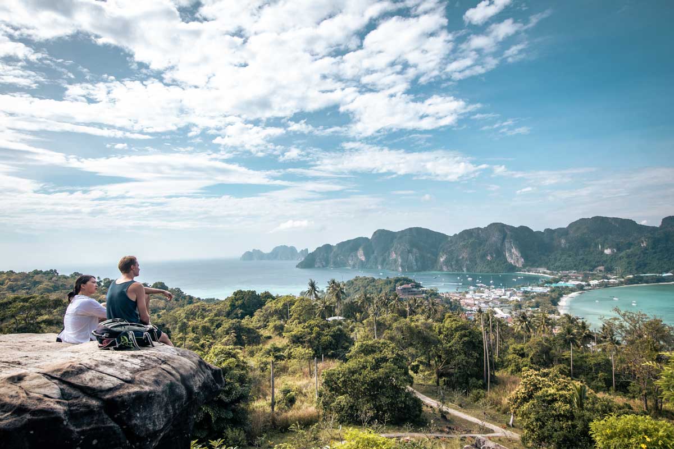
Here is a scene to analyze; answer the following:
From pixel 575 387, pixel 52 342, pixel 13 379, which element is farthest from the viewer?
pixel 575 387

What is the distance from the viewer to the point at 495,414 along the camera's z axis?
17844mm

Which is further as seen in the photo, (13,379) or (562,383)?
(562,383)

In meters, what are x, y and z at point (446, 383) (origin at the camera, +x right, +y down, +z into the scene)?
(8.16, 11.89, 23.22)

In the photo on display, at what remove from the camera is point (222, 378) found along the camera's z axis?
15.9 ft

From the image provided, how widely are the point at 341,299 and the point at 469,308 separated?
4788cm

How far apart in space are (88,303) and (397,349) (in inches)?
660

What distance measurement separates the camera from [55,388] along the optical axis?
2717mm

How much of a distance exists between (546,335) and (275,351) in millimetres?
30381

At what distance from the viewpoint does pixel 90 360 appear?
3.20m

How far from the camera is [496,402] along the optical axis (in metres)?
19.1

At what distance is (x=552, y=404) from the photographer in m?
13.7

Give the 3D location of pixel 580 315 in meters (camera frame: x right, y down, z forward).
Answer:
(52.53, 19.57, 67.06)

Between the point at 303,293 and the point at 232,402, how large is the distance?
5800 cm

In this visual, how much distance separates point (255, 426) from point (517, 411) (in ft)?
40.8

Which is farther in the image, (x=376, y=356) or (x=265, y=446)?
(x=376, y=356)

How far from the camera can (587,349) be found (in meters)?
35.0

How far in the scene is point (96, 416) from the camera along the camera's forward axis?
2.80 m

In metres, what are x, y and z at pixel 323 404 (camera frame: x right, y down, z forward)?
(-0.60, 8.14, 14.05)

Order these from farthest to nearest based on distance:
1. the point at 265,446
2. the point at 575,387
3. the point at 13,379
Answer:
the point at 575,387 > the point at 265,446 > the point at 13,379

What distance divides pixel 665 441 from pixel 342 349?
69.7 feet

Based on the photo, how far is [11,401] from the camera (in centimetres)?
243
